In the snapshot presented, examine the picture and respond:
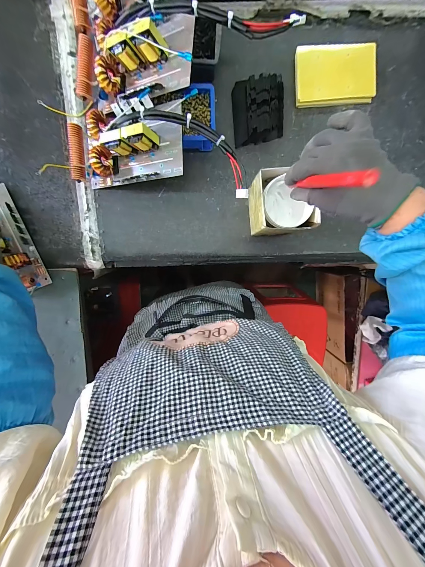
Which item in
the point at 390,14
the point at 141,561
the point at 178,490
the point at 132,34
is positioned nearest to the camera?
the point at 141,561

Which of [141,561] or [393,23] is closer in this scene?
[141,561]

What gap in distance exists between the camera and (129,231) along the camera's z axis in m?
0.481

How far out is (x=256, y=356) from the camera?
0.229 meters

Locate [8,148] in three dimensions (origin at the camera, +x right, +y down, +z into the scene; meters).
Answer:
(-0.421, -0.278, 0.449)

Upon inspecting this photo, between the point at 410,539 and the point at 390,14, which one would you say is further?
the point at 390,14

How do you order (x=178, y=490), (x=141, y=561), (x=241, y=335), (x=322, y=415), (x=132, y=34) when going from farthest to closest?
(x=132, y=34) > (x=241, y=335) > (x=322, y=415) > (x=178, y=490) > (x=141, y=561)

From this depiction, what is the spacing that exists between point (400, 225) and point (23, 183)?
65.9 cm

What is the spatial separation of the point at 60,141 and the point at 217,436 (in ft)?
1.988

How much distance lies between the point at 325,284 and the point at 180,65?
3.627 feet

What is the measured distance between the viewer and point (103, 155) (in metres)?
0.412

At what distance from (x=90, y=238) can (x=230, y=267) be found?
0.777 m

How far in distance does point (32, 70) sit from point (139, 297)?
730 mm

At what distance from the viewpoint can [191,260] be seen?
50.0 cm

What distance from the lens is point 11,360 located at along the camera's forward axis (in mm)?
262

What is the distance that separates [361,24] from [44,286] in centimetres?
88.8

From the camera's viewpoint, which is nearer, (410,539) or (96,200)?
(410,539)

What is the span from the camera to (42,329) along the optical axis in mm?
496

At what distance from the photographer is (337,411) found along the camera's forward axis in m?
0.182

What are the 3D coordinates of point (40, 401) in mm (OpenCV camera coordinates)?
(-197, 135, 249)

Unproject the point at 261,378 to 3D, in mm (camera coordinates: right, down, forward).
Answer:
(47, 91, 209)

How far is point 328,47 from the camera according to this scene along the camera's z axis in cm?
45.4

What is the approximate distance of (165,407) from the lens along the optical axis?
7.39 inches
